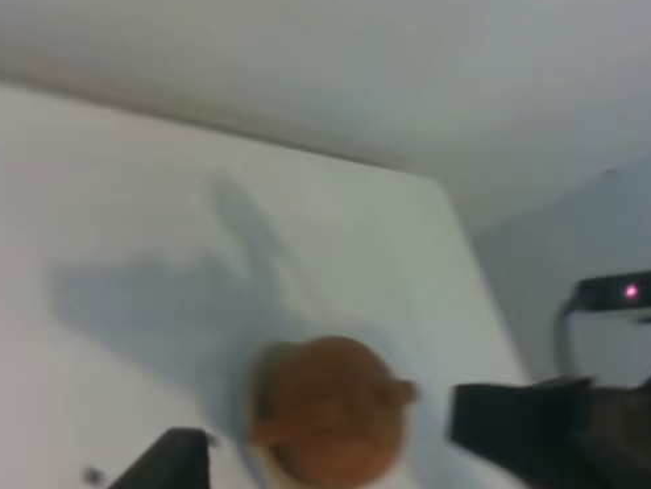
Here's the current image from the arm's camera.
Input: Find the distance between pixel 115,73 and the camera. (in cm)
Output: approx. 48.1 centimeters
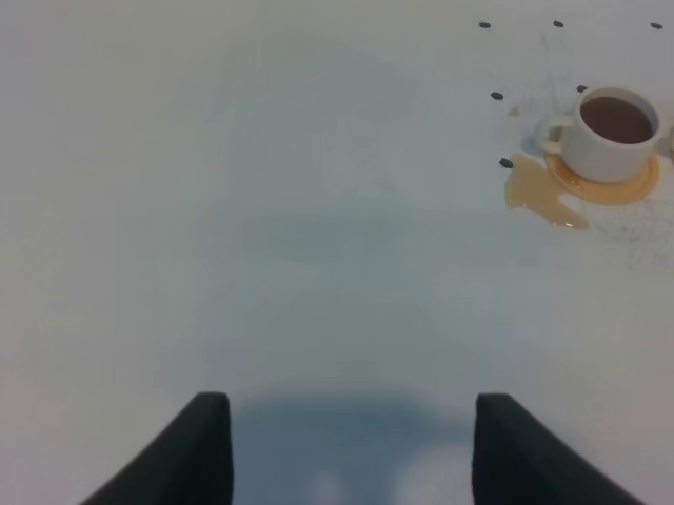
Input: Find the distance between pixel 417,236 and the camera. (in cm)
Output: approx. 36.8 centimeters
